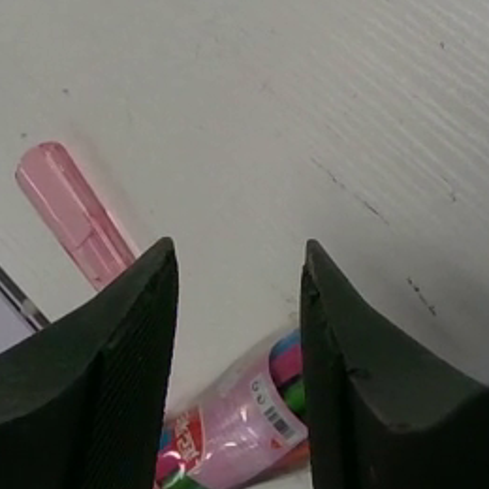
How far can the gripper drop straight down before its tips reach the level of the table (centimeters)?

12.5

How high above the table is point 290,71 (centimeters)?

0.0

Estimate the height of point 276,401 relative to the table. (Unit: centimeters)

4.5

